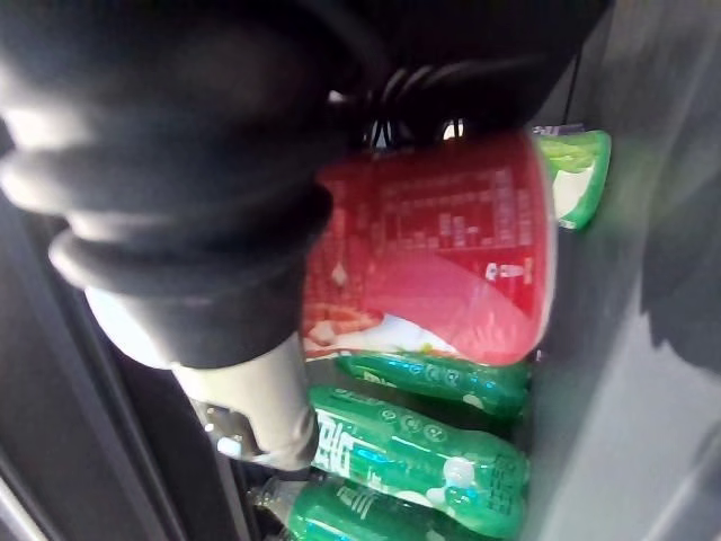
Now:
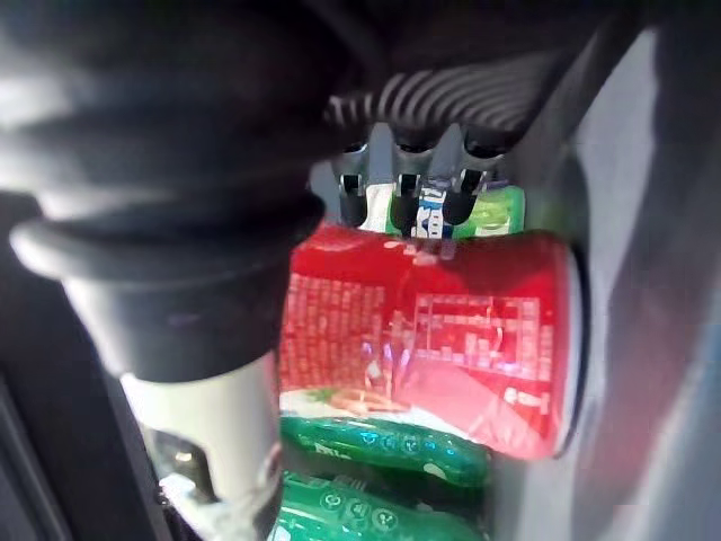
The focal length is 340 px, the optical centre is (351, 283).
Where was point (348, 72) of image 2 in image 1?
on the gripper
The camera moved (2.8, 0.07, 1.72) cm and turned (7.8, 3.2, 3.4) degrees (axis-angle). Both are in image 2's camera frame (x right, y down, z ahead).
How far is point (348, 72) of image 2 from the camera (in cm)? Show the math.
Match in image 1: it moves with the camera, so can't triangulate
Estimated depth ≈ 5.7 cm
